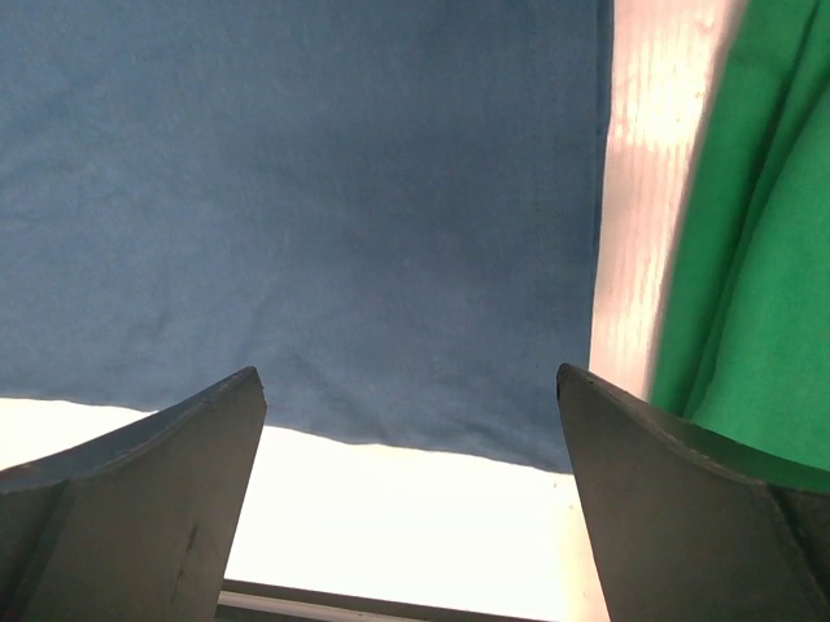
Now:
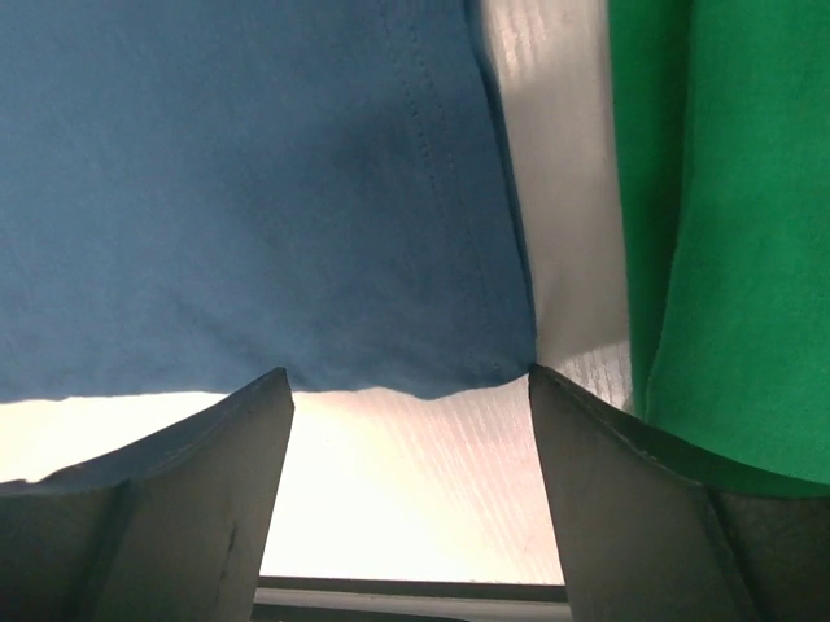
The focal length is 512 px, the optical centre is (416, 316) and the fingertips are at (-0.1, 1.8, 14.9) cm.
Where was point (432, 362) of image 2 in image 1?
[507, 438]
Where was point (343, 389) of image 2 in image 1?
[419, 448]
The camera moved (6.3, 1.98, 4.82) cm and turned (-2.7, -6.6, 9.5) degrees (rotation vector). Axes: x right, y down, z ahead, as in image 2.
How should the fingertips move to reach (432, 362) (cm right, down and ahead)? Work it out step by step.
Same point in image 1: (507, 438)
Lens distortion: small
With the camera's turn undone = (507, 438) rotated by (2.7, 6.6, -9.5) degrees = (585, 394)
Disparity in x = 585 - 432 = 153 px
Pixels from centre = 585 - 416 = 169 px
Depth = (focal length * move right - pixels from centre * move ahead) / disparity = (512 * 6.3 - 169 * 4.82) / 153 = (3225.6 - 814.58) / 153 = 2411.02 / 153 = 15.8 cm
Right of the camera = (x - centre x) * depth / focal length = (432 - 416) * 15.8 / 512 = 0.5 cm
Down from the camera = (y - centre y) * depth / focal length = (362 - 316) * 15.8 / 512 = 1.4 cm
From the fingertips = (right, down, depth) - fingertips = (0.5, 1.4, 15.8) - (-0.1, 1.8, 14.9) = (0.6, -0.4, 0.9) cm
Between the fingers? maybe
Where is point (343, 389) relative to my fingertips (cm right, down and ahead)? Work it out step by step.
Same point in image 1: (419, 448)
Lens distortion: small
With the camera's turn undone = (419, 448) rotated by (2.7, 6.6, -9.5) degrees = (497, 417)
Disparity in x = 497 - 343 = 154 px
Pixels from centre = 497 - 416 = 81 px
Depth = (focal length * move right - pixels from centre * move ahead) / disparity = (512 * 6.3 - 81 * 4.82) / 154 = (3225.6 - 390.42) / 154 = 2835.18 / 154 = 18.4 cm
Right of the camera = (x - centre x) * depth / focal length = (343 - 416) * 18.4 / 512 = -2.6 cm
Down from the camera = (y - centre y) * depth / focal length = (389 - 316) * 18.4 / 512 = 2.6 cm
From the fingertips = (right, down, depth) - fingertips = (-2.6, 2.6, 18.4) - (-0.1, 1.8, 14.9) = (-2.5, 0.8, 3.5) cm
Between the fingers? no
